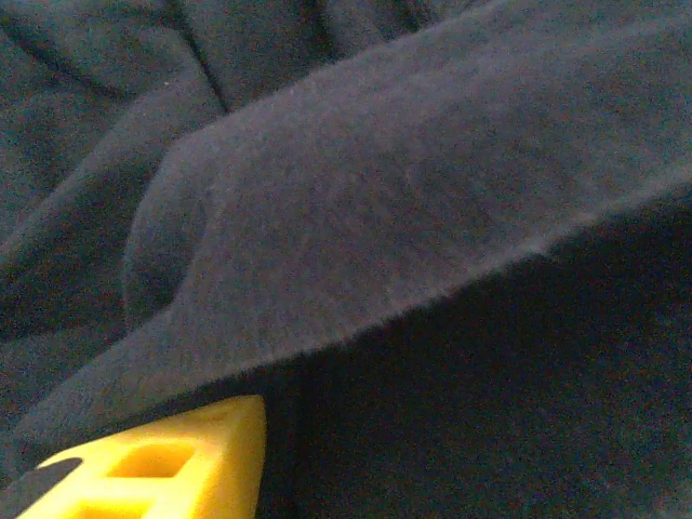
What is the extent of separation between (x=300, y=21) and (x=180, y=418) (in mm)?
169

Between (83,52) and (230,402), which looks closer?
(230,402)

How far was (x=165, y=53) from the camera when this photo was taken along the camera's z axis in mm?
160

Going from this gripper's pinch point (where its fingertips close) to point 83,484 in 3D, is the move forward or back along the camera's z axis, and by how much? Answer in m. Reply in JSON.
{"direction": "back", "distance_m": 0.035}

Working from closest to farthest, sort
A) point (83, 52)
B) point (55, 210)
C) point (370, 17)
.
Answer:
point (55, 210)
point (83, 52)
point (370, 17)

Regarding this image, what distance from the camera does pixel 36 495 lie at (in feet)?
0.18

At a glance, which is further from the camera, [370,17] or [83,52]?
[370,17]

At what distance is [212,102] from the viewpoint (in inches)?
6.16

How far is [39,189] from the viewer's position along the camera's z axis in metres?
0.15

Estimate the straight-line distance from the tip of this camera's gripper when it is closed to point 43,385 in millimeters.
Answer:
113

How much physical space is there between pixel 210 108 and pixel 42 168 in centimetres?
6.4

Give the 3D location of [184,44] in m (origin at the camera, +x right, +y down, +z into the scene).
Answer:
(-0.063, -0.081, 0.159)

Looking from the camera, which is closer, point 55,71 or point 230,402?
point 230,402

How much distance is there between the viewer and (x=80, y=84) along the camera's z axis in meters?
0.16

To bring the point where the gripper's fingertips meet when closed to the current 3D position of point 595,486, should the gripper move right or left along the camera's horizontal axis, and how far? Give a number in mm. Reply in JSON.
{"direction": "right", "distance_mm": 32}

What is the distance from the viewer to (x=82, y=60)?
16.0cm

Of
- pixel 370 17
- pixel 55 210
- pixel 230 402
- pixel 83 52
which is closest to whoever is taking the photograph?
pixel 230 402

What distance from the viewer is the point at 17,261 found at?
0.13m

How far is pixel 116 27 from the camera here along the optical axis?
158mm

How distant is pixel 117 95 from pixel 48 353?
0.331 ft

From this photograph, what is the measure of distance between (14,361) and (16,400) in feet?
0.04

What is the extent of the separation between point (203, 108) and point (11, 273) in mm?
83

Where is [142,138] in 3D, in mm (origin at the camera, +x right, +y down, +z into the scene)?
(-73, -42, 148)

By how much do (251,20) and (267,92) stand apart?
2.9 cm

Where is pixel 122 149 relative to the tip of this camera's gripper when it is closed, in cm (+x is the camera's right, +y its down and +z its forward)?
(-8.0, -7.3, 5.2)

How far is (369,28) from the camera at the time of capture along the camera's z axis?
189 mm

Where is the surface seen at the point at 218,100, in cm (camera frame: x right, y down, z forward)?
(-5.0, -6.1, 16.0)
